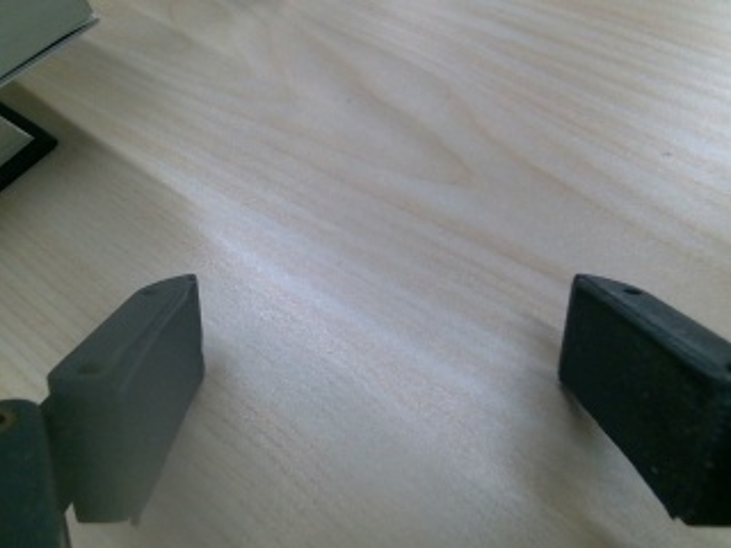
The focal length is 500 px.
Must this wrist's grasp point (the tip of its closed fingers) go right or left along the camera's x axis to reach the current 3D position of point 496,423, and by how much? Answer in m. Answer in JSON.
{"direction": "right", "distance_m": 0.024}

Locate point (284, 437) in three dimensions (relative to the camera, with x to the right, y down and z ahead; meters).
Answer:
(-0.016, 0.032, 0.097)

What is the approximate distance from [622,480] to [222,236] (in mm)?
98

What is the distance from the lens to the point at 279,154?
130 mm

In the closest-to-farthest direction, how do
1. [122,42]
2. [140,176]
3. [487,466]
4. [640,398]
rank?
[640,398], [487,466], [140,176], [122,42]

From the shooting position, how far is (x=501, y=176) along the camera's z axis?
0.129 metres

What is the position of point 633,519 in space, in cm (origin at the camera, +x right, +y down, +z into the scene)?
(4.9, 4.5, 9.3)

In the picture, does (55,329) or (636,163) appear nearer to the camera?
(55,329)

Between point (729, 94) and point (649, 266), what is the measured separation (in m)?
0.066

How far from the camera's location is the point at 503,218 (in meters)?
0.123

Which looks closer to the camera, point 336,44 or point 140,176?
point 140,176

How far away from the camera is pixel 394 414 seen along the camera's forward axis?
0.100 meters

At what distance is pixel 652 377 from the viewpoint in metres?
0.072

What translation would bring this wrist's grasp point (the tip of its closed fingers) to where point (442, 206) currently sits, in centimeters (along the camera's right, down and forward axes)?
(1.6, -2.3, 1.1)

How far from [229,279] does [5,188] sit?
0.067 metres

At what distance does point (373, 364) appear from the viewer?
10.5 centimetres

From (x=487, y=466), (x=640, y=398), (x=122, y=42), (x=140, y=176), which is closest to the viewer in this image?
(x=640, y=398)

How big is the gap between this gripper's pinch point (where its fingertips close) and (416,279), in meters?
0.011

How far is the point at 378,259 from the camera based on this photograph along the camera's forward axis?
0.382 feet

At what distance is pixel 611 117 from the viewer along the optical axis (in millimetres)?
139

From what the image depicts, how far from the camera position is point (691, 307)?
11.3 cm

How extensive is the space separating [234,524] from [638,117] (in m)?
0.142

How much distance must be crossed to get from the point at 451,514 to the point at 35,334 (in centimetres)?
9.5

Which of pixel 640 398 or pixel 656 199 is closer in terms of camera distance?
pixel 640 398

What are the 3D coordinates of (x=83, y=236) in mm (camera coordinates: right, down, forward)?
(-69, -9, 117)

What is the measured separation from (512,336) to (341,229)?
46 millimetres

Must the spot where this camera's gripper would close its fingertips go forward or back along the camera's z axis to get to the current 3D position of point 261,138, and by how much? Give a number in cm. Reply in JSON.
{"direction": "forward", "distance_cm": 2.0}
